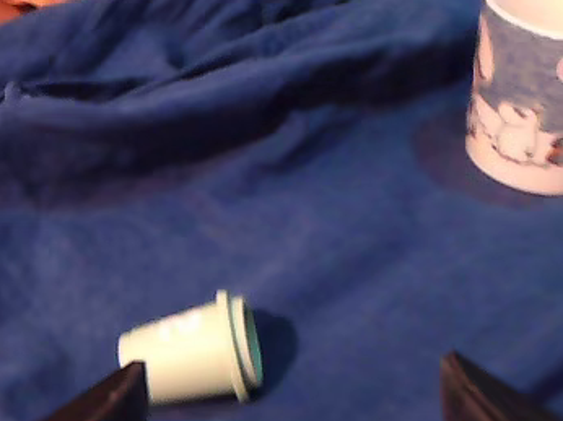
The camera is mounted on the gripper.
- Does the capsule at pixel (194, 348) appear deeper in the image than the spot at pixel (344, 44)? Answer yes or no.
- no
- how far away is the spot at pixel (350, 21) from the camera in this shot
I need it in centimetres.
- Approximately 38.6 cm.
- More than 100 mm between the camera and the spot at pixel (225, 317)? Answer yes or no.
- yes
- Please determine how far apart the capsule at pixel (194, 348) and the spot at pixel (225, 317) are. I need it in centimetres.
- About 1.4 cm, straight-line.
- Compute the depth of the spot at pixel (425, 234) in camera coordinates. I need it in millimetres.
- 316 mm.
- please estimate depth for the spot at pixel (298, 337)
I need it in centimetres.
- Around 26.8 cm.
